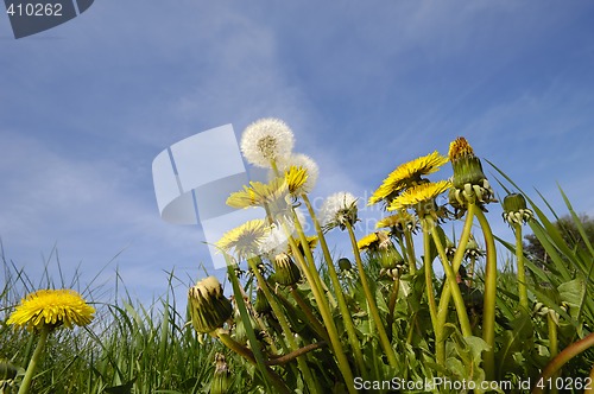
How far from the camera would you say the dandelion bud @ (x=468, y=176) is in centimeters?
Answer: 32.5 cm
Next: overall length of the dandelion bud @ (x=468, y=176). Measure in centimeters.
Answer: 3.1 cm
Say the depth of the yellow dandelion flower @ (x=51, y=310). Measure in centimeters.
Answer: 37.2 cm
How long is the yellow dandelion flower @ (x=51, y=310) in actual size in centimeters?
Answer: 4.1 cm
